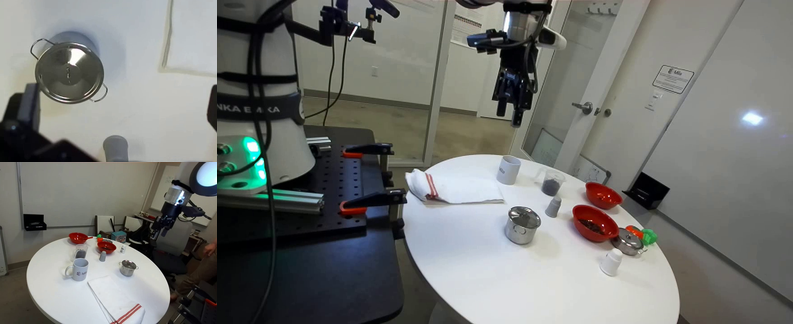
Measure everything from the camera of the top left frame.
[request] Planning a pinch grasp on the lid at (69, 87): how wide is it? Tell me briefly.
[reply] Just about 0.097 metres.
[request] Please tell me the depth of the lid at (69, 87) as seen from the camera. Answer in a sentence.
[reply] Its depth is about 0.445 metres.
